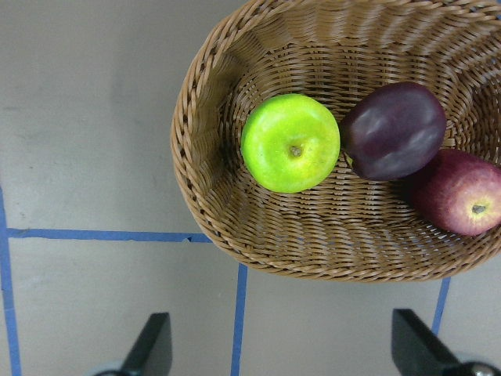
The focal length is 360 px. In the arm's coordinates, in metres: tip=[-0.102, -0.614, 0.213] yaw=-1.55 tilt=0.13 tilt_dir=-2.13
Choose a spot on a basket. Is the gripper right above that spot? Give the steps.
Basket: at (195, 179)
Going straight down, the gripper lands at: (243, 215)
Gap right in the image ≈ -0.041 m
Gap up in the image ≈ 0.041 m
Image right, in the arm's axes = (cos(yaw), sin(yaw)) = (cos(-1.55), sin(-1.55)) = (0.021, -1.000)
Image up, in the arm's axes = (-sin(yaw), cos(yaw)) = (1.000, 0.021)
Move = gap right × image right + gap up × image up = -0.041 × (0.021, -1.000) + 0.041 × (1.000, 0.021) = (0.040, 0.042) m
New position = tip + move = (-0.102, -0.614) + (0.040, 0.042) = (-0.062, -0.572) m
Distance to move = √(0.040² + 0.042²) = 0.058 m
Lined up (within 0.02 m)? 0.058 ≥ 0.02, so no
